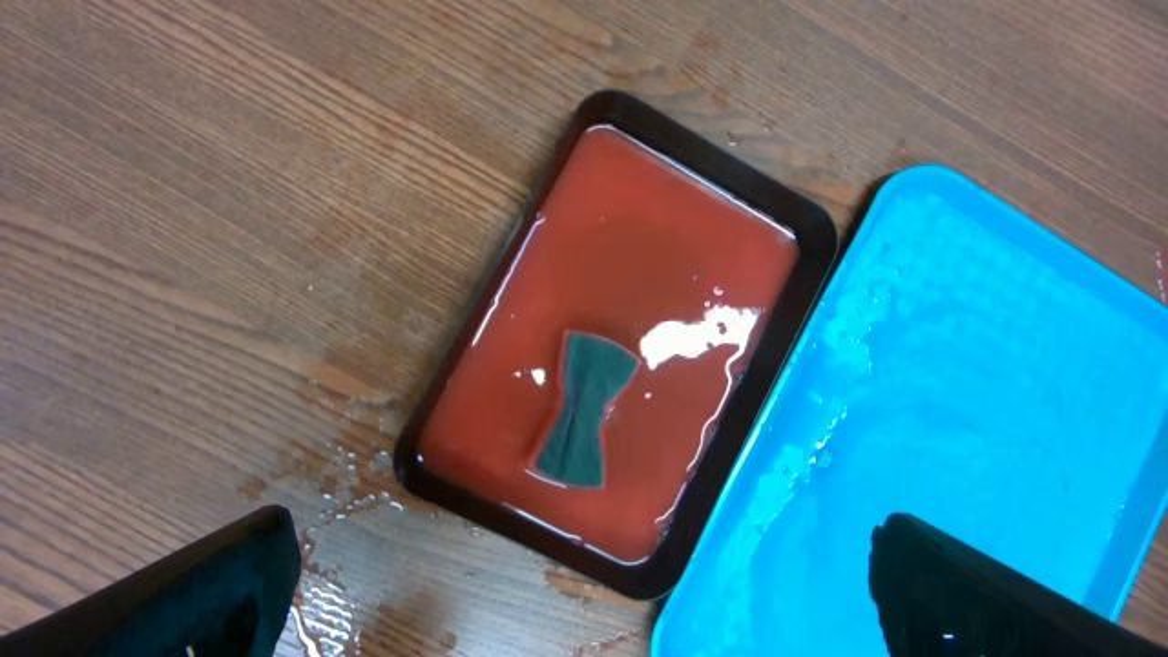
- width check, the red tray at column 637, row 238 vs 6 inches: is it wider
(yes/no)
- Yes
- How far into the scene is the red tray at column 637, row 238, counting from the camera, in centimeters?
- Depth: 39.7 centimeters.
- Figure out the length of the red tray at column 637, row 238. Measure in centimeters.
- 29.3 centimeters end to end.
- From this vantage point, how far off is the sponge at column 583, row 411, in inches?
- The depth is 15.2 inches.
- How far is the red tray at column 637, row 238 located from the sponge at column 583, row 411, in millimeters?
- Best guess: 120 millimeters.
